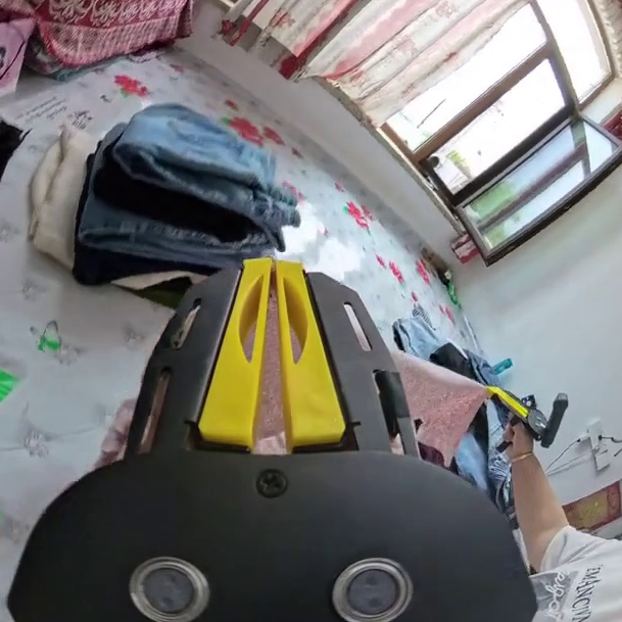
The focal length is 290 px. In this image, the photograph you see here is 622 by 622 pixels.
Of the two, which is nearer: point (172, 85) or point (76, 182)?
point (76, 182)

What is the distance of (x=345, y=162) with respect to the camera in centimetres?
163.9

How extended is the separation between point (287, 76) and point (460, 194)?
1730 mm

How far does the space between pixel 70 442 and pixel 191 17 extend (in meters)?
1.635

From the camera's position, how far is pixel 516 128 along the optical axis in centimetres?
161.2

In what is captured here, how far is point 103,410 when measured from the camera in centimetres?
34.2

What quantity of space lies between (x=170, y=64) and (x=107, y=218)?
115.4cm

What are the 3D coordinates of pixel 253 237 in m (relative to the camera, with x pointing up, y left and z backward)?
(0.123, 0.096, -0.464)

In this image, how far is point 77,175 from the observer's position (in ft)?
1.243

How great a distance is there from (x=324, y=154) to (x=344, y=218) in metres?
0.507

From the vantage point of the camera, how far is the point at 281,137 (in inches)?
51.62

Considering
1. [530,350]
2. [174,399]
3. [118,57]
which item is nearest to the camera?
[174,399]

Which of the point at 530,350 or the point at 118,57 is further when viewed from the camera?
the point at 530,350

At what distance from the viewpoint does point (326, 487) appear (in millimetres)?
53

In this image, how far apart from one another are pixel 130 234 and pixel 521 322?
2.407 meters

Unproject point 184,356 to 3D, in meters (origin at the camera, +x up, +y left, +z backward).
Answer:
(-0.014, 0.035, -0.077)

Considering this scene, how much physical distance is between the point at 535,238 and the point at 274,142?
2037 millimetres

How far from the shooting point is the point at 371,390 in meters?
0.077

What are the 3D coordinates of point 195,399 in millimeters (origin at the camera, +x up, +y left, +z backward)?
(-23, 29, -68)

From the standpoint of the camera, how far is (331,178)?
153.3 cm

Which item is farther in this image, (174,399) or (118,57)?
(118,57)

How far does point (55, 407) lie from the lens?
288mm

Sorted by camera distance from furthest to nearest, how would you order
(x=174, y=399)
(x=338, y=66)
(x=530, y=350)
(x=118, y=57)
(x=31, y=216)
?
(x=530, y=350), (x=338, y=66), (x=118, y=57), (x=31, y=216), (x=174, y=399)
